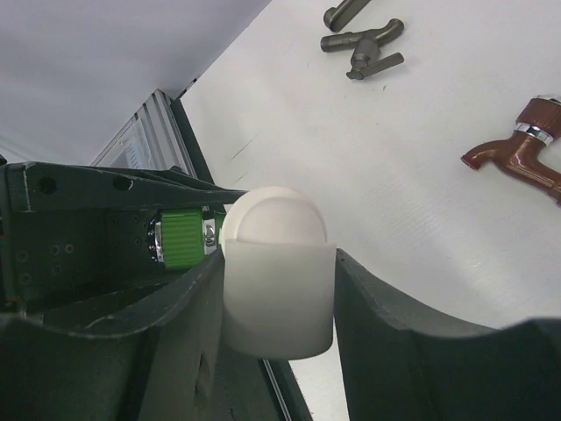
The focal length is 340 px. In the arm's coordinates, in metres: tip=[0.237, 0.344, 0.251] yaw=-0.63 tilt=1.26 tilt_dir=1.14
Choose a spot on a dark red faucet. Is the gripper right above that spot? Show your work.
Dark red faucet: at (514, 153)
Spot straight below the gripper: (278, 255)
Offset right in the picture ≈ 0.111 m
Offset up in the picture ≈ 0.114 m
Picture right, in the arm's axes = (cos(yaw), sin(yaw)) = (cos(-0.63), sin(-0.63)) = (0.808, -0.589)
Picture up, in the arm's axes = (-sin(yaw), cos(yaw)) = (0.589, 0.808)
Move = offset right * picture right + offset up * picture up = 0.111 * (0.808, -0.589) + 0.114 * (0.589, 0.808) = (0.157, 0.027) m
Target = tip + move = (0.237, 0.344) + (0.157, 0.027) = (0.394, 0.371) m
Length of the move = sqrt(0.157^2 + 0.027^2) = 0.159 m
Lined up (within 0.02 m)? 0.159 >= 0.02, so no
